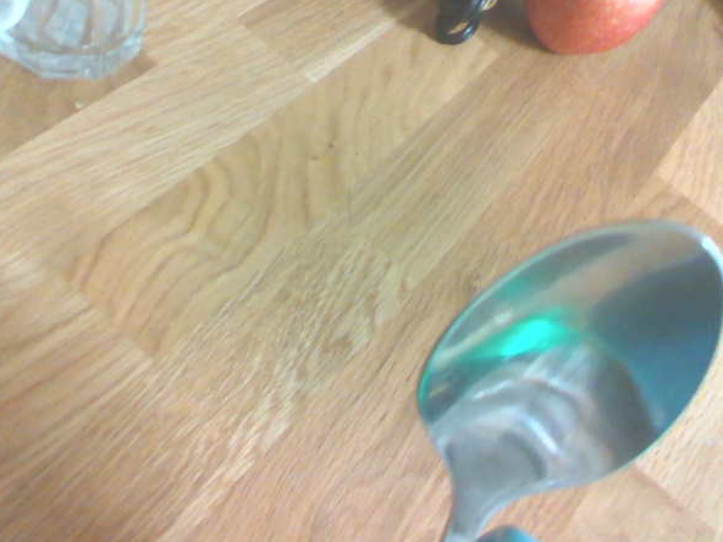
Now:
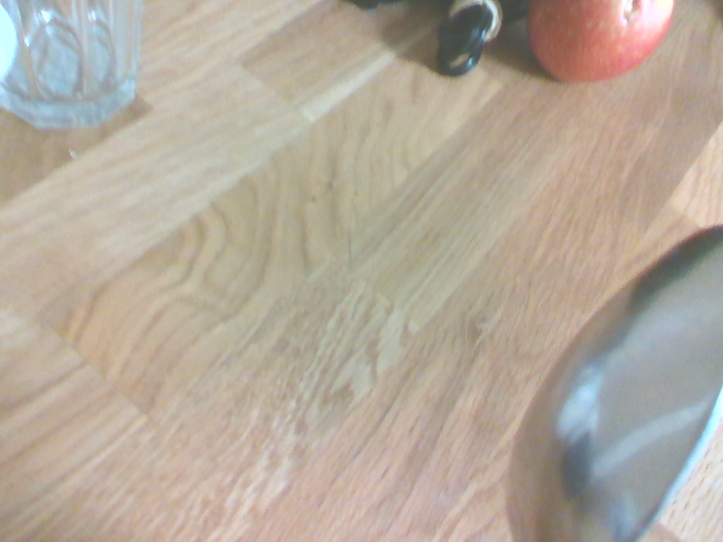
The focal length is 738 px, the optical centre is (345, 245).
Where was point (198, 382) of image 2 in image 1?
[202, 328]
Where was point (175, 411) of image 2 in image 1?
[180, 355]
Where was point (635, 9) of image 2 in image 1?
out of view
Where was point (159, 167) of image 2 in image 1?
[163, 121]
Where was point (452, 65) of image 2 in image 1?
[451, 33]
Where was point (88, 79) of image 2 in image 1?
[97, 33]
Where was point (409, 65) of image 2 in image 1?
[409, 31]
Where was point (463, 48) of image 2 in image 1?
[462, 16]
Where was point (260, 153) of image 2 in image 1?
[262, 111]
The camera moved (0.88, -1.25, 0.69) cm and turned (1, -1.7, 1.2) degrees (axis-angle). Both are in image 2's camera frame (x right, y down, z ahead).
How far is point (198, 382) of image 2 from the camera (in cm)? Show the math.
Same point in image 1: (202, 328)
Lens distortion: small
Corrected for the turn = (202, 328) rotated by (-1, 1.7, -1.2) degrees = (226, 343)
Parallax in y = 343 − 382 = -39 px
Pixels from centre = 343 − 245 = 98 px
Depth = (focal length × move down − pixels from centre × move ahead) / parallax = (738 × (-1.25) − 98 × 0.69) / (-39) = (-922.5 − 67.62) / (-39) = -990.12 / (-39) = 25.4 cm
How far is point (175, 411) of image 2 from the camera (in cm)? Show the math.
Same point in image 1: (180, 355)
Lens distortion: small
Corrected for the turn = (180, 355) rotated by (-1, 1.7, -1.2) degrees = (205, 371)
Parallax in y = 371 − 411 = -40 px
Pixels from centre = 371 − 245 = 126 px
Depth = (focal length × move down − pixels from centre × move ahead) / parallax = (738 × (-1.25) − 126 × 0.69) / (-40) = (-922.5 − 86.94) / (-40) = -1009.44 / (-40) = 25.2 cm
